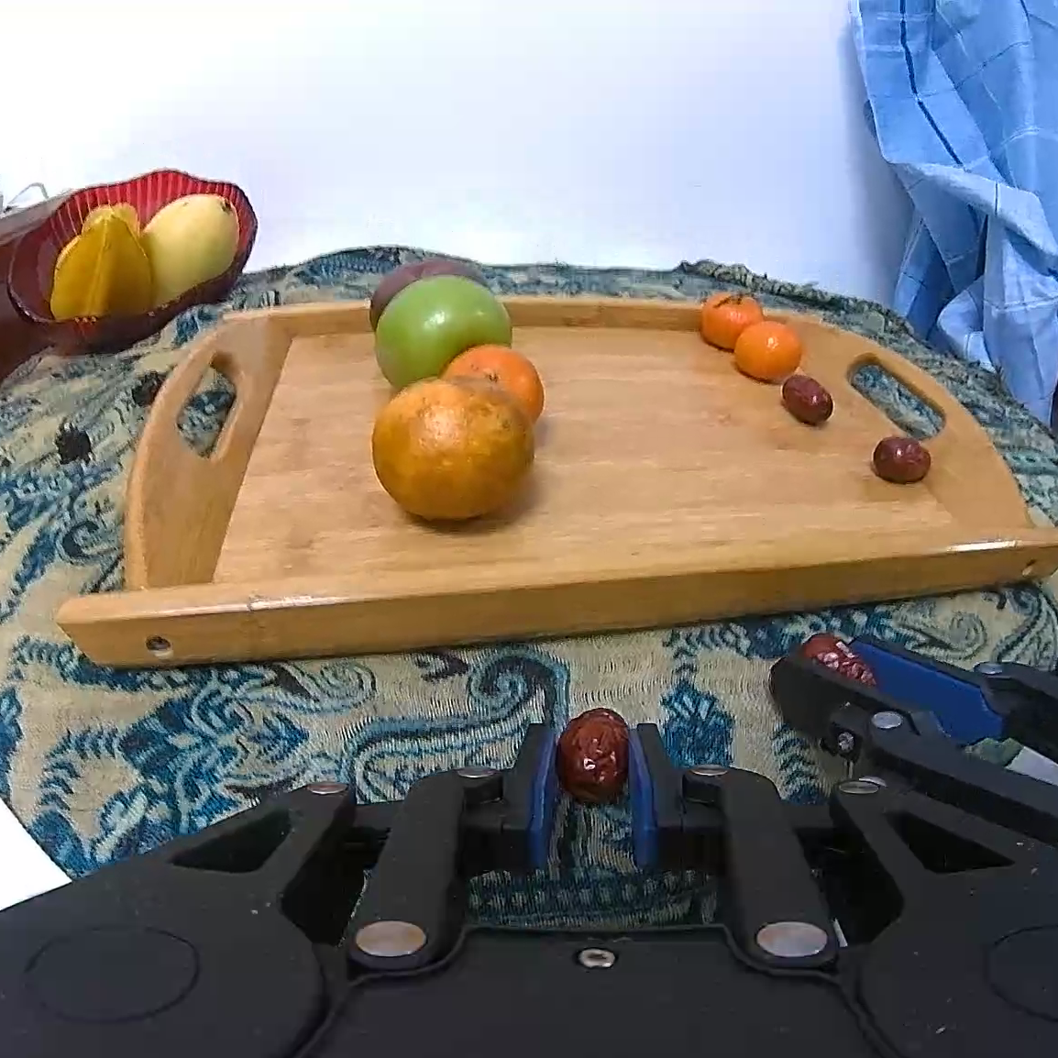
Want the patterned cloth at (112,765) closer to the image centre? Push it from which side, left or right?
Answer:
left
After a vertical flip (top swapped with bottom), which half of the image would the part of the patterned cloth at (112,765) be in, left or right?
Answer:
left
